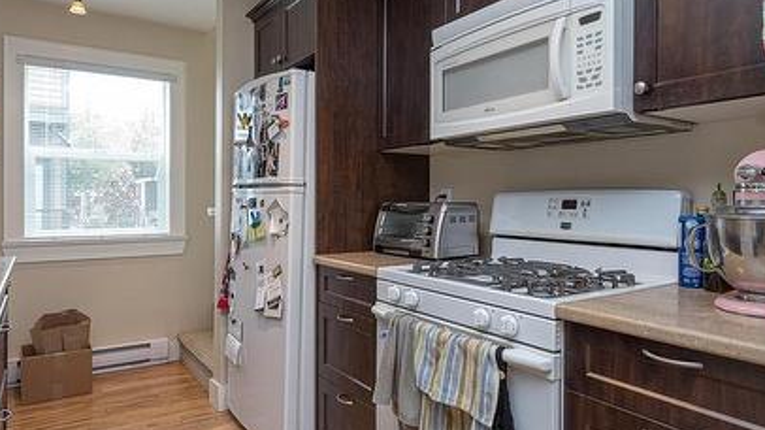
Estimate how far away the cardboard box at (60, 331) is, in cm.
306.4
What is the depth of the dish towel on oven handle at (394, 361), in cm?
162.8
